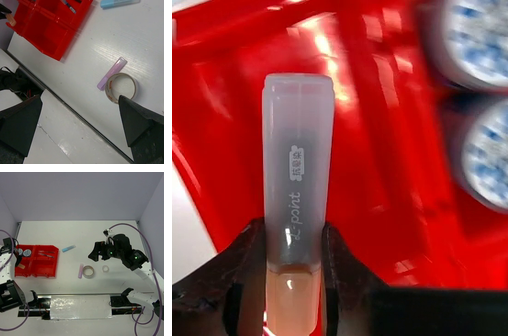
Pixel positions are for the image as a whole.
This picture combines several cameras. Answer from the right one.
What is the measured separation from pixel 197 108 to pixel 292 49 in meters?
0.07

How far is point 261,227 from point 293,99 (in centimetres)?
4.8

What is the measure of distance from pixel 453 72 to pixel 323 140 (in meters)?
0.10

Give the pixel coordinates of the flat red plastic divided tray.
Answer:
(384, 178)

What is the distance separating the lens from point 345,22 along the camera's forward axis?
214 millimetres

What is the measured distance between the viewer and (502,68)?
0.18 meters

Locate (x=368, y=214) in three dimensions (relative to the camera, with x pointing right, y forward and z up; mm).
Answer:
(21, 272, -35)

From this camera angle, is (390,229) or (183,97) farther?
(390,229)

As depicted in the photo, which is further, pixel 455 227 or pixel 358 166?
pixel 358 166

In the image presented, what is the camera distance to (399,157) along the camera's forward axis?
0.20 m

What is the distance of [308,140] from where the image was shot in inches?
5.00

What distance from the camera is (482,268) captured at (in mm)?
206

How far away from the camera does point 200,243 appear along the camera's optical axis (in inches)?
10.47

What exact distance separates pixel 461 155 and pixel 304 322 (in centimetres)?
11.8

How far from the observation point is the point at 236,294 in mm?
78

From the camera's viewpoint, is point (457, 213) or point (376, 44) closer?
point (376, 44)

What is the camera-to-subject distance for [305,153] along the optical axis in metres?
0.13

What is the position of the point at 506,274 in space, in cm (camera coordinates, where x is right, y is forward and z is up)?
(13.5, 29.9, -8.7)
